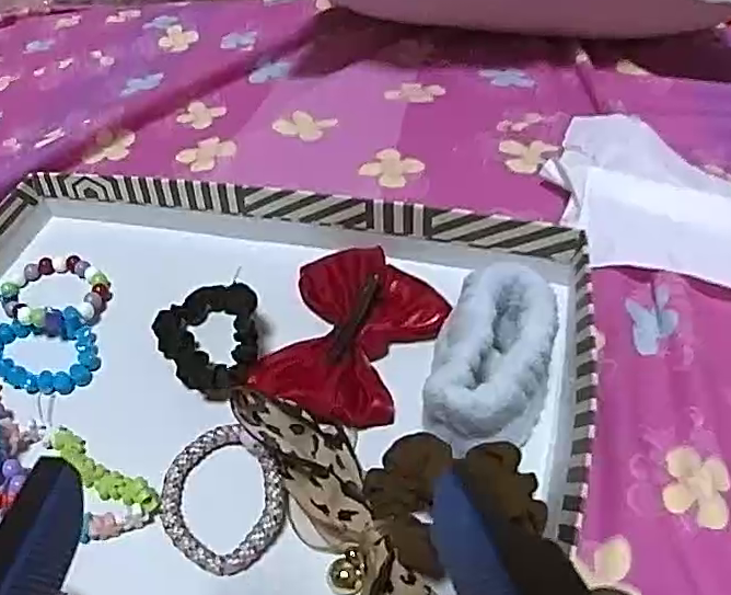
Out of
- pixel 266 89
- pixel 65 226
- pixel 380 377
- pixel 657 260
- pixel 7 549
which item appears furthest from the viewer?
pixel 266 89

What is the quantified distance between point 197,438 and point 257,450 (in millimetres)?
27

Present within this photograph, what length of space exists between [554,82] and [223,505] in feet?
1.353

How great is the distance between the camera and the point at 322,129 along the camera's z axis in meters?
0.463

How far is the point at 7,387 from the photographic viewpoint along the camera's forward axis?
0.991ft

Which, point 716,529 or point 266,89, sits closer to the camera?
point 716,529

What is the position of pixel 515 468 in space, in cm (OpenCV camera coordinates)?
(5.8, 6.3, 24.1)

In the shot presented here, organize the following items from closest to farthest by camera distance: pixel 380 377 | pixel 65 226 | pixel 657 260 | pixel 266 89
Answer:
pixel 380 377 < pixel 657 260 < pixel 65 226 < pixel 266 89

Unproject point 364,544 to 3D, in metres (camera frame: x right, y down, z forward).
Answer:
(0.002, 0.087, 0.226)

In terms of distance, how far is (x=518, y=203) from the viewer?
396 millimetres

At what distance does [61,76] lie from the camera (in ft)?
1.898

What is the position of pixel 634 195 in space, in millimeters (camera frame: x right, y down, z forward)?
(156, -57, 362)

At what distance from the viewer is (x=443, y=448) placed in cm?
23.2

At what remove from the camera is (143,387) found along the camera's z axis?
30.2cm

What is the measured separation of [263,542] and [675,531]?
0.165m

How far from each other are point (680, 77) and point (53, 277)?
49.9cm

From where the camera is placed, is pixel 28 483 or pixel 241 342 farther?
pixel 241 342

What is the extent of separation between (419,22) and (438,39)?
1.69 inches

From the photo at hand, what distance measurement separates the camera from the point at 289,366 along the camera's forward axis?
29.2cm

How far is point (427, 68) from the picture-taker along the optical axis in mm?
529

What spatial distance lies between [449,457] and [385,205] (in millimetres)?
149

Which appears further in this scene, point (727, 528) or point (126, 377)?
point (126, 377)

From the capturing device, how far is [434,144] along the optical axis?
0.446m
